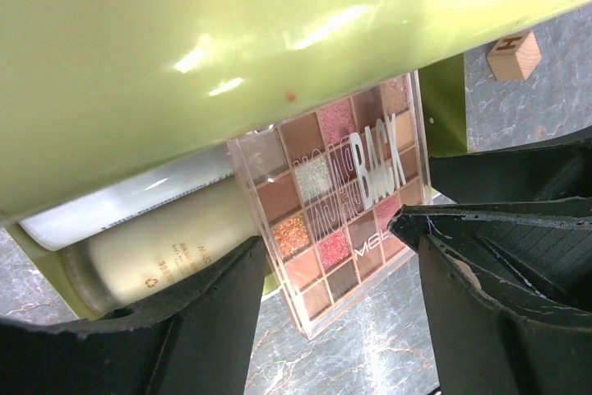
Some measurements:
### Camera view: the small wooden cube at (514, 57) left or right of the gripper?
right

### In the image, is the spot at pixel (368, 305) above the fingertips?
no

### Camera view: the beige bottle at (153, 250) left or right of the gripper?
left

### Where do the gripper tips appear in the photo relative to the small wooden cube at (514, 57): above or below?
below

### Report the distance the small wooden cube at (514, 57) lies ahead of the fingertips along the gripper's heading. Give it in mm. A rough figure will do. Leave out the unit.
203

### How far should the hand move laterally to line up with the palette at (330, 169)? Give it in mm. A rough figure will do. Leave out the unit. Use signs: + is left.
5

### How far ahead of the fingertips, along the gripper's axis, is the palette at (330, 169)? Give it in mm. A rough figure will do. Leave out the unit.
26

